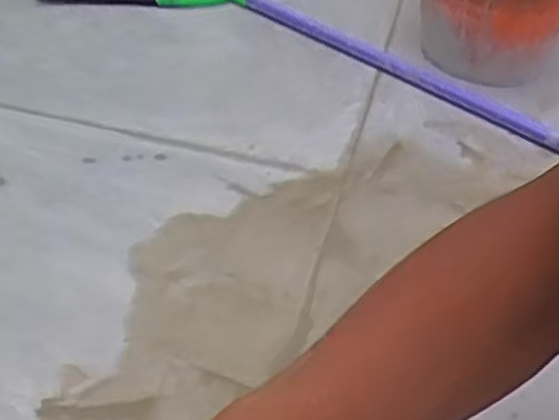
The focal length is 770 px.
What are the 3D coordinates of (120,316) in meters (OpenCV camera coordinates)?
(-0.116, 0.077, 0.578)

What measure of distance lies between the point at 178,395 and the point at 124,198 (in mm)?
216

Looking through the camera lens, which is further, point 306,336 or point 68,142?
point 68,142

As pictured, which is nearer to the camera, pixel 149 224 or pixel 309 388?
pixel 309 388

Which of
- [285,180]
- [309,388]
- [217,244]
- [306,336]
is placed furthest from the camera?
[285,180]

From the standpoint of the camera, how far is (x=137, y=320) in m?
0.575

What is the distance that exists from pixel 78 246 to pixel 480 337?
38.0cm

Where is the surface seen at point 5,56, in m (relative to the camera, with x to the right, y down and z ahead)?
(-0.291, -0.164, 0.833)

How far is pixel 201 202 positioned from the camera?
686 mm

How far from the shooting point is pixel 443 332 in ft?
1.133

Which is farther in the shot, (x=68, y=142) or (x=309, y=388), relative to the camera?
(x=68, y=142)

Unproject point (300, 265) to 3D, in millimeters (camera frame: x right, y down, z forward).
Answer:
(18, 45, 641)

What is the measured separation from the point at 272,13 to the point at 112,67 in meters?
0.231

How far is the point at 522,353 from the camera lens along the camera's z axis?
0.360 meters

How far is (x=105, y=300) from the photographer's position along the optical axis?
59.1 centimetres

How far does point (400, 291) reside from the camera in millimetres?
360

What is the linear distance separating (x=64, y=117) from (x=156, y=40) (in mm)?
193

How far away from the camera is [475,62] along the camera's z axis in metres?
0.883

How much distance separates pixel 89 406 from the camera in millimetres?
516

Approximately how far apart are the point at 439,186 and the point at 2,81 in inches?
17.86

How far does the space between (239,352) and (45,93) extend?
390mm

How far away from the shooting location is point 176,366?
543 millimetres

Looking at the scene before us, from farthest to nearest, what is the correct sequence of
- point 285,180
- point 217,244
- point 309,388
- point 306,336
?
point 285,180 > point 217,244 > point 306,336 > point 309,388
